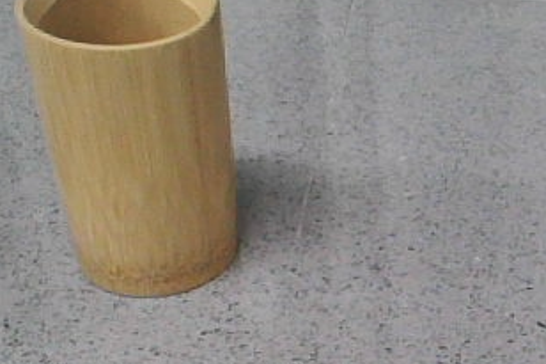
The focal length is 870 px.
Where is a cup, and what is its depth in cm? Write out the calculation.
Pixel: (124, 50)
Edges: (49, 148), (228, 103)
Size in the image = sqrt((228 - 49)^2 + (148 - 103)^2) = 185 px
Real size ≈ 7.5 cm
Distance from the camera = focal length * real size / size in the image = 870 * 7.5 / 185 = 35.3 cm
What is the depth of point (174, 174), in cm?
36.5
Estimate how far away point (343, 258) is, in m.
0.434
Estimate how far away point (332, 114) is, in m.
0.538
